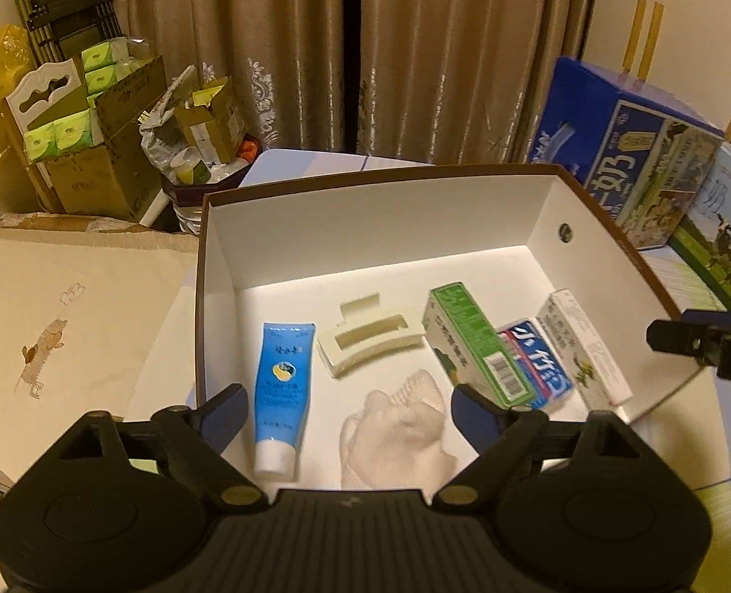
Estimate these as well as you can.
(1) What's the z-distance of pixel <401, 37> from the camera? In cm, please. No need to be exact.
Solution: 107
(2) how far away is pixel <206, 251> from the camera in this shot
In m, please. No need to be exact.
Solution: 0.24
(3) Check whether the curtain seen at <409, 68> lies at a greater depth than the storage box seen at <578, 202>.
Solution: yes
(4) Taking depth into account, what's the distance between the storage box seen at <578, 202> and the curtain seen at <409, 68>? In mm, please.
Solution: 1117
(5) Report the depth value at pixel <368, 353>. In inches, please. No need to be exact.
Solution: 12
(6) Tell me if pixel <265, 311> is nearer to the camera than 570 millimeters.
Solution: yes
